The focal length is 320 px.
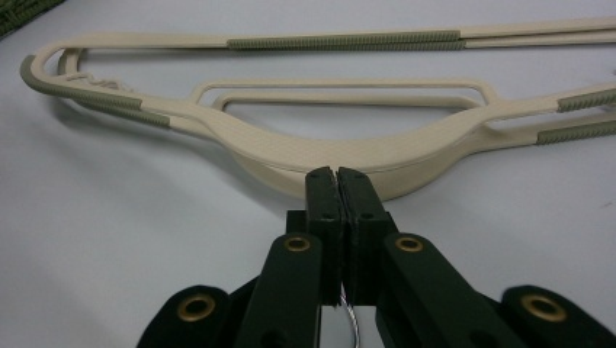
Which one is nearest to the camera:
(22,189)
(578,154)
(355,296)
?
(355,296)

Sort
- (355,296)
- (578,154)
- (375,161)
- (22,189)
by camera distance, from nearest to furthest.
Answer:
(355,296) < (375,161) < (578,154) < (22,189)

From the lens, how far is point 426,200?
149mm

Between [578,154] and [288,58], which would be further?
[288,58]

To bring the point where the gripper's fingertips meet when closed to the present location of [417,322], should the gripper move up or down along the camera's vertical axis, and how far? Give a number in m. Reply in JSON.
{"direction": "down", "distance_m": 0.019}

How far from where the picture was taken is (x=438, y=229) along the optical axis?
5.58 inches

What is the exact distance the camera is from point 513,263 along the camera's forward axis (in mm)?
131

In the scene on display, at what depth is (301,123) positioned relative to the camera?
181 millimetres

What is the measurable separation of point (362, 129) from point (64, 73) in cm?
20.7

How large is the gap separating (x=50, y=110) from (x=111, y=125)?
0.172 ft

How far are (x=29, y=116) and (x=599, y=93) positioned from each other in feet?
1.10

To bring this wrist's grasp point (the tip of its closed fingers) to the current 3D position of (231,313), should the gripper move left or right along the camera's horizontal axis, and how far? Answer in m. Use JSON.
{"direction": "left", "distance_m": 0.023}

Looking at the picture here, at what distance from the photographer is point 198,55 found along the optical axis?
22.3cm

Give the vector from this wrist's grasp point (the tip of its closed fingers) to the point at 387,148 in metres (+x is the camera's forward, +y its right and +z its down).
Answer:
(0.006, 0.021, -0.016)

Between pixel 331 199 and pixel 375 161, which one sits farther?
pixel 375 161

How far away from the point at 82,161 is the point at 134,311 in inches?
3.92

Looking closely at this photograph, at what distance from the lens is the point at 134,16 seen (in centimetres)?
25.7

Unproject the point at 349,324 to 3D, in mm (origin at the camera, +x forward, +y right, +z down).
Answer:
(126, 17, 61)

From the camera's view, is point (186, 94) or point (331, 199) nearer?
point (331, 199)

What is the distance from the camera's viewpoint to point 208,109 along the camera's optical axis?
15.2 cm

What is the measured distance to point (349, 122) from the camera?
0.585ft

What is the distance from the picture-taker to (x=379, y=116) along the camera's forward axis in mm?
178

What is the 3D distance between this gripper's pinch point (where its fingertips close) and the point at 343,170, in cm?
1.2

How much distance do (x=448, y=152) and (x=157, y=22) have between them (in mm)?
238

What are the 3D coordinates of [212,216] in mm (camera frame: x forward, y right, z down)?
(157, -47, 22)

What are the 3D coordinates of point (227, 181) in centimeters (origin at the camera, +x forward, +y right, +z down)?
(16.7, -4.2, 0.4)

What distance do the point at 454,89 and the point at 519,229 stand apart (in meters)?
0.09
